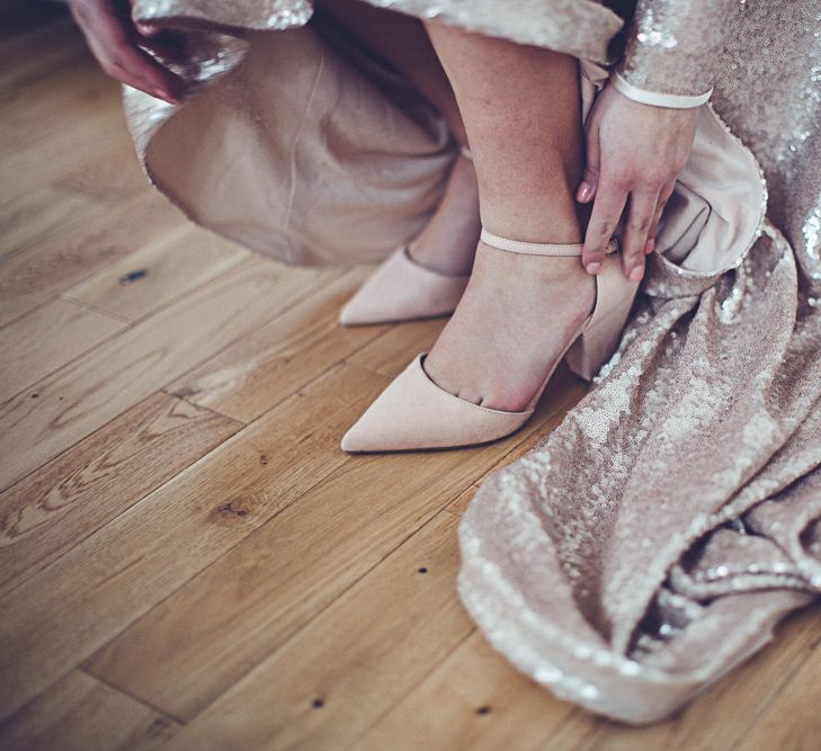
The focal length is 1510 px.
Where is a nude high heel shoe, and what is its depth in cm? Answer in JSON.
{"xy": [478, 422], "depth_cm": 105.9}
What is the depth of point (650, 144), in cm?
99.0
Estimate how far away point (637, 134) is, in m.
0.990
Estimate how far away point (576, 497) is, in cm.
99.1
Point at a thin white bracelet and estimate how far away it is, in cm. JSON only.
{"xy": [658, 95], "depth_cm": 97.6}
